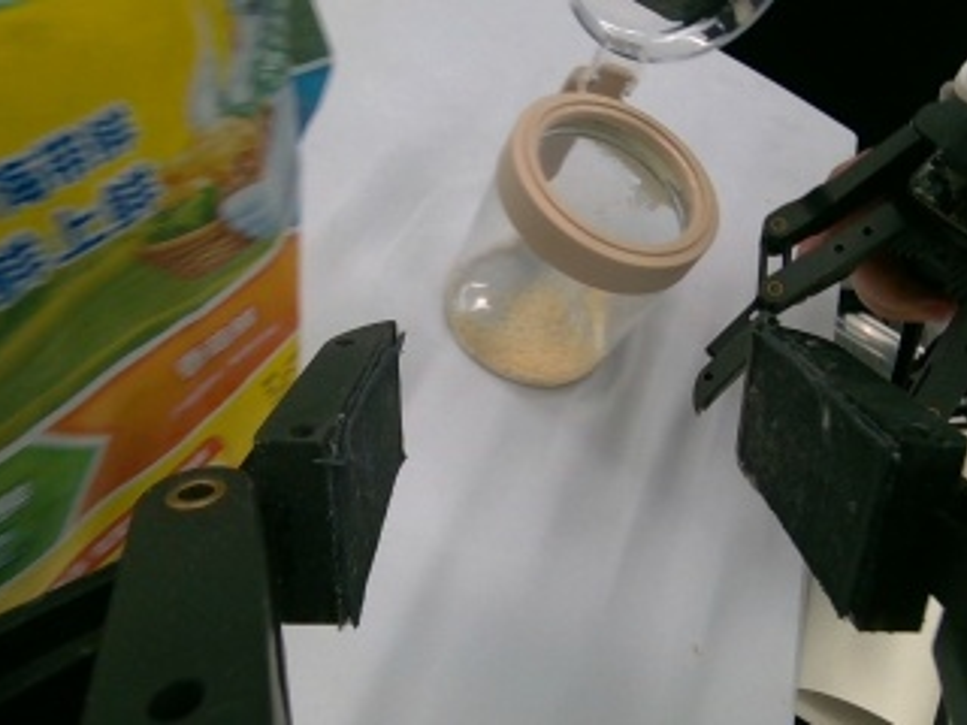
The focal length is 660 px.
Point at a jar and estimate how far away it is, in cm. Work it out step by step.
Location: (533, 303)
Endpoints: (459, 345), (666, 128)
Size in the image = sqrt((666 - 459)^2 + (345 - 128)^2) = 300 px
Physical size: about 11.8 cm
Depth = focal length * physical size / size in the image = 660 * 11.8 / 300 = 26.0 cm
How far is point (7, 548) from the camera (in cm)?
10.7
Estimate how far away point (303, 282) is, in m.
0.272
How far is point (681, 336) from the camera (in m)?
0.329
